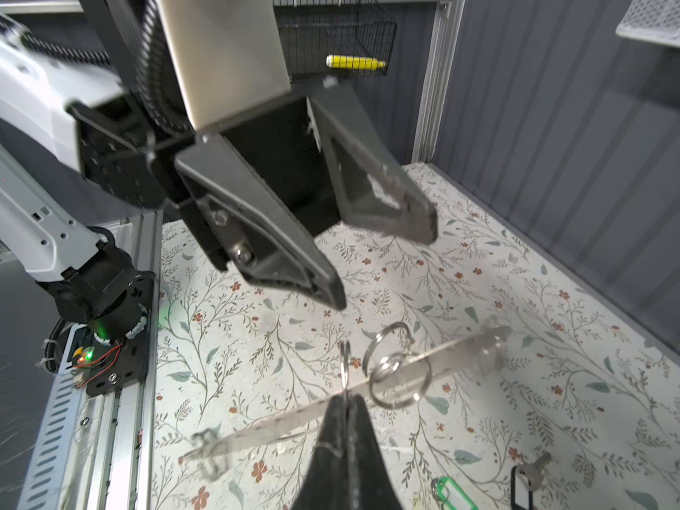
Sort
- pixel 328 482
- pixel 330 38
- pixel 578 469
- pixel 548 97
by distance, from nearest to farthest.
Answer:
pixel 328 482
pixel 578 469
pixel 548 97
pixel 330 38

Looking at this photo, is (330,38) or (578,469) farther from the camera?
(330,38)

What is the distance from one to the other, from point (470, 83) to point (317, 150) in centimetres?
69.2

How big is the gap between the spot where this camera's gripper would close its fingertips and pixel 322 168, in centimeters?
11.3

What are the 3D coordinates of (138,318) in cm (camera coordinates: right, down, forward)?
(-31.6, 9.3, 46.4)

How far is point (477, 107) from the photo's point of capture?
0.667 m

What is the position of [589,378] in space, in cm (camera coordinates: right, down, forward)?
(35.7, 16.5, 40.1)

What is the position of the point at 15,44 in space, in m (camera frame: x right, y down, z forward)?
(-0.227, -0.138, 0.204)

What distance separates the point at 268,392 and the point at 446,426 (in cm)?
23.8

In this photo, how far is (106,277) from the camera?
391 mm

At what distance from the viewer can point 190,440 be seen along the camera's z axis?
366mm

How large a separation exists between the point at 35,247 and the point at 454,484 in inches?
21.18

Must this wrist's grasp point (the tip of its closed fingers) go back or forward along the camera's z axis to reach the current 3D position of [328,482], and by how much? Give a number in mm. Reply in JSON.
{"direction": "back", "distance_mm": 34}

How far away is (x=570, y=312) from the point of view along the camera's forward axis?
476mm

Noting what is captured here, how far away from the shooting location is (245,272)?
0.141m

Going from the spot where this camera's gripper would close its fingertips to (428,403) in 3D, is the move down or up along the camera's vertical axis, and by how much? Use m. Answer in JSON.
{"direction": "down", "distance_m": 0.138}

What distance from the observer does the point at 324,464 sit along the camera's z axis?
0.067 metres

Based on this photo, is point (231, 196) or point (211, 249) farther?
point (211, 249)

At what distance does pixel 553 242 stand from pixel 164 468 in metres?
0.738

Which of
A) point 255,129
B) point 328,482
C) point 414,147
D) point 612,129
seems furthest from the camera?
point 414,147

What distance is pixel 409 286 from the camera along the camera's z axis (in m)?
0.524

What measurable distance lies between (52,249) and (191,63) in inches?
14.49

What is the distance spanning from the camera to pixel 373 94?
715mm

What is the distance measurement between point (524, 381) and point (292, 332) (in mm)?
346

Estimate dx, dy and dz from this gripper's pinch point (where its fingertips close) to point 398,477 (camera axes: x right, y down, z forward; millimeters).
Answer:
(66, 191, 237)

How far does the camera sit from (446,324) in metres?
0.466
